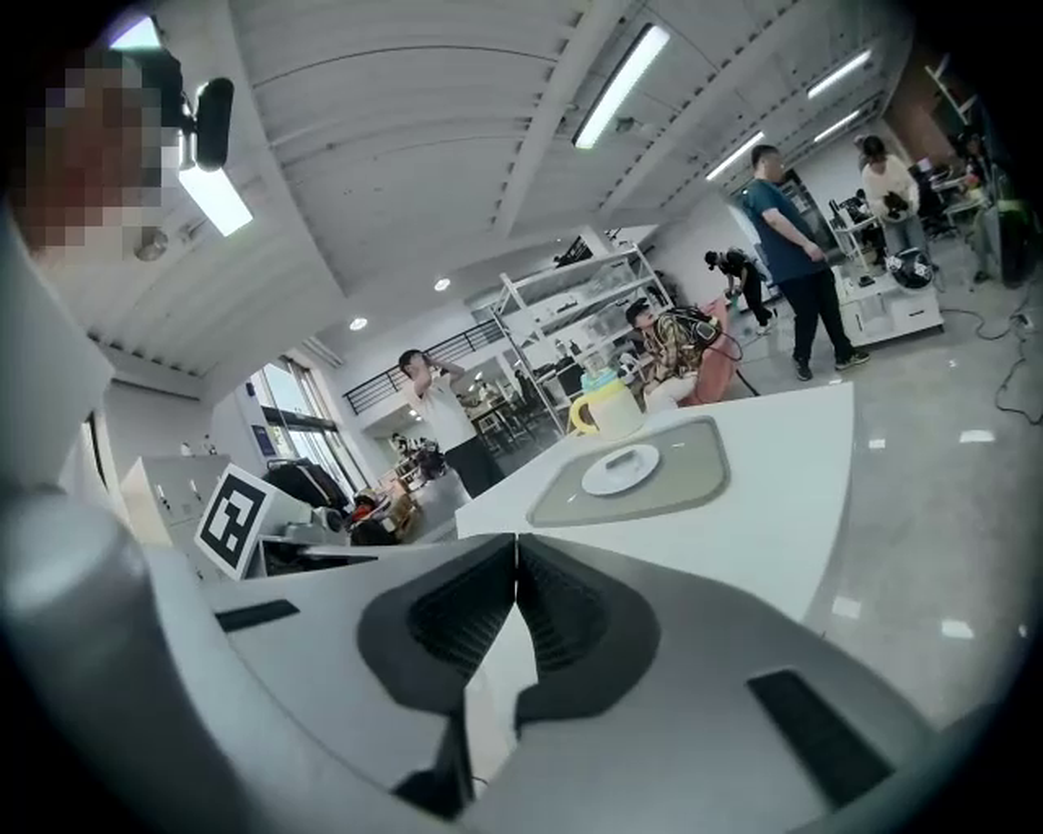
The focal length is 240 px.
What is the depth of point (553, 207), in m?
2.71
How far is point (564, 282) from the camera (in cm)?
257.8
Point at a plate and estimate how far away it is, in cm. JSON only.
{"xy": [623, 473], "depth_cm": 40.3}
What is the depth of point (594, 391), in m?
0.59
